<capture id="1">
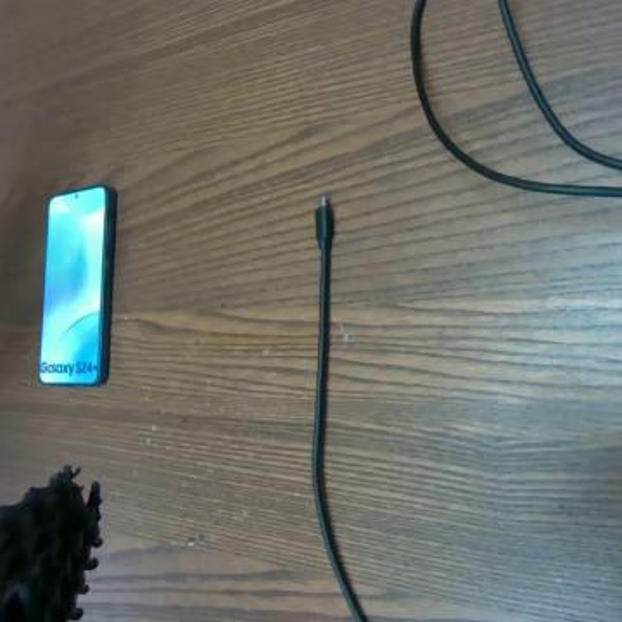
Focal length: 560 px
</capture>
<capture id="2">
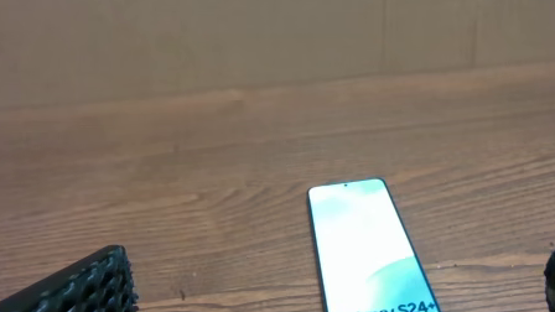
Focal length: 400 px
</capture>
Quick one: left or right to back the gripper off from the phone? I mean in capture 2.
left
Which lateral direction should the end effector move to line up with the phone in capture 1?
left
